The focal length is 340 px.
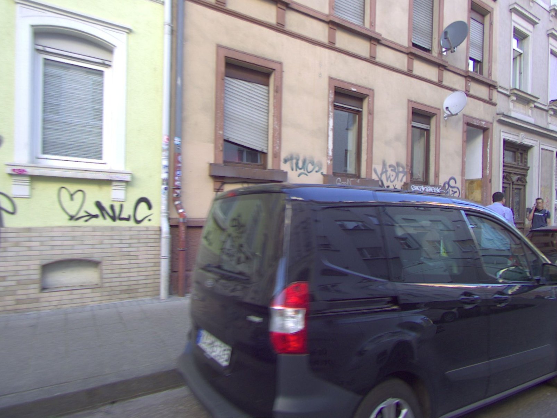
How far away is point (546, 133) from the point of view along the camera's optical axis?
1286 centimetres

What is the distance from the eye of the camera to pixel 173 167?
17.5 feet

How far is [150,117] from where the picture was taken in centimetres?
520

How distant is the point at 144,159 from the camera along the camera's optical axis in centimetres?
518

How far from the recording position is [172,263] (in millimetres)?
5342

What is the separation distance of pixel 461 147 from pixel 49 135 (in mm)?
9885

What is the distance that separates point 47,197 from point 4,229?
2.00 ft

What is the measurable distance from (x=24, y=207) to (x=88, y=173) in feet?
2.87

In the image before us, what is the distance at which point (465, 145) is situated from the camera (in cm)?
1114

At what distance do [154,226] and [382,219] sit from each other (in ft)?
13.2

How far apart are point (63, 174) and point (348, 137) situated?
6075mm

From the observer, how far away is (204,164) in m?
5.73

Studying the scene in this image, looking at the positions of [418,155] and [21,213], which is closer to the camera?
[21,213]

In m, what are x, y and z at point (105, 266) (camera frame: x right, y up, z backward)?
(-2.48, -0.79, -4.79)

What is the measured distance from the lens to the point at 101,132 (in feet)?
16.5

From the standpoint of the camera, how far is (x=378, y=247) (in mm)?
2097

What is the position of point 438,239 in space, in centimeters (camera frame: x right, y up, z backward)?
(112, -20, -246)

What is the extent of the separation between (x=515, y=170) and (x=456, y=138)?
3.97m

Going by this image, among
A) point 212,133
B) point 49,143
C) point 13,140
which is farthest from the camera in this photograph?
point 212,133

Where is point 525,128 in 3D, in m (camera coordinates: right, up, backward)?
(8.31, 2.61, -11.98)

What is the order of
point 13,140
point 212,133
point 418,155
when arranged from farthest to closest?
point 418,155 → point 212,133 → point 13,140

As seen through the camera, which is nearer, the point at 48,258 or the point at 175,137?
the point at 48,258

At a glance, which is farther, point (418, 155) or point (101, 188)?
point (418, 155)
